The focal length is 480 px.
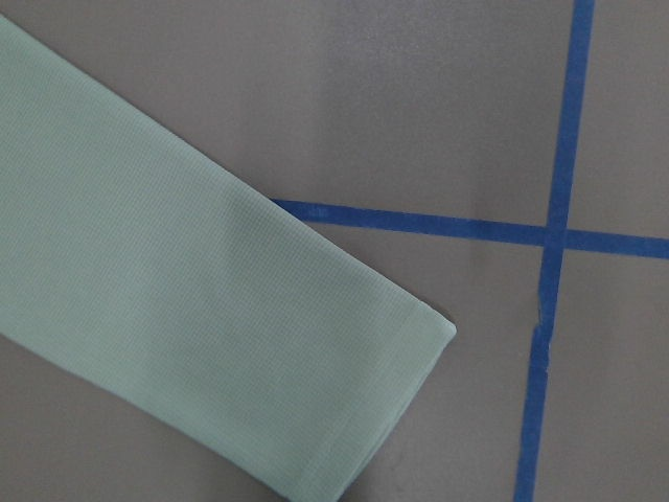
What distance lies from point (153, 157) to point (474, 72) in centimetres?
17.3

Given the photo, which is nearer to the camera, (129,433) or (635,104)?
(635,104)

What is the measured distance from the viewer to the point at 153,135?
25.7cm

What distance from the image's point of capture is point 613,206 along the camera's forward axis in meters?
0.243

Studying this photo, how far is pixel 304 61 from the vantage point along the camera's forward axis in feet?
0.825

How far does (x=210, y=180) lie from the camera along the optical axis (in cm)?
25.4

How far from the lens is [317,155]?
0.252 m

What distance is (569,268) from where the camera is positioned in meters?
0.245

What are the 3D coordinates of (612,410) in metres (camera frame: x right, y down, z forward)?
(0.141, 0.082, 0.246)

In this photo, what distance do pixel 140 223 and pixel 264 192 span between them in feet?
0.227

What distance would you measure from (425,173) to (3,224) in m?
0.231

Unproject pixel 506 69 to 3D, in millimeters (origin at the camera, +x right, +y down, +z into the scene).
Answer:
(86, -91, 245)

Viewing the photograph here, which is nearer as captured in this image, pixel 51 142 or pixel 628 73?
pixel 628 73

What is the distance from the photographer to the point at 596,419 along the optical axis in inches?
9.70

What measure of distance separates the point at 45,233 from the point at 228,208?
0.338 feet

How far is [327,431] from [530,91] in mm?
204

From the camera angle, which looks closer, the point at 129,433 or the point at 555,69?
the point at 555,69

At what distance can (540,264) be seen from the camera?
0.246 m

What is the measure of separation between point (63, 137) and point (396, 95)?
18.0 cm

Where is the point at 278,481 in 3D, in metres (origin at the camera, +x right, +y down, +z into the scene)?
(-0.030, 0.123, 0.256)

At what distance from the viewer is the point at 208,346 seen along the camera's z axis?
0.847ft
